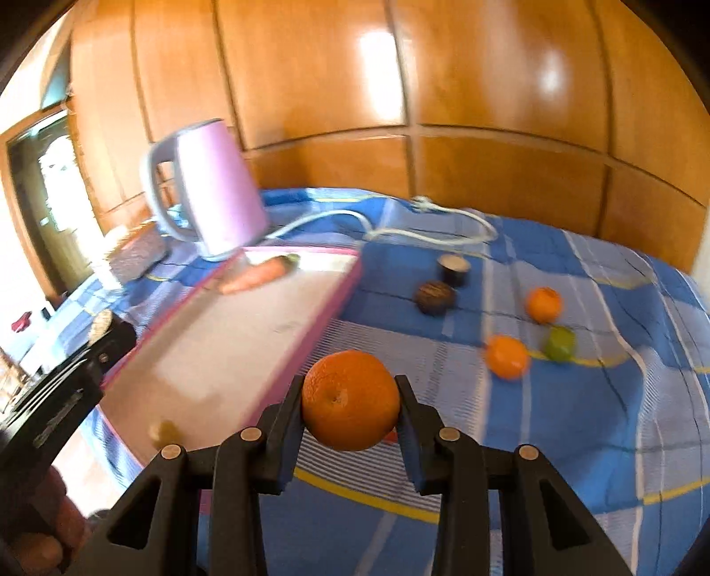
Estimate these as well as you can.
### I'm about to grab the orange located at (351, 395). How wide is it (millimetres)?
37mm.

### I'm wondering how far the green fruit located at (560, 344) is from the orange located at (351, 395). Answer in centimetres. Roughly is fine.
21cm.

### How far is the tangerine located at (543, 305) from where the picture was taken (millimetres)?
222mm.

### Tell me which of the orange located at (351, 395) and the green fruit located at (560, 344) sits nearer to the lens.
The orange.

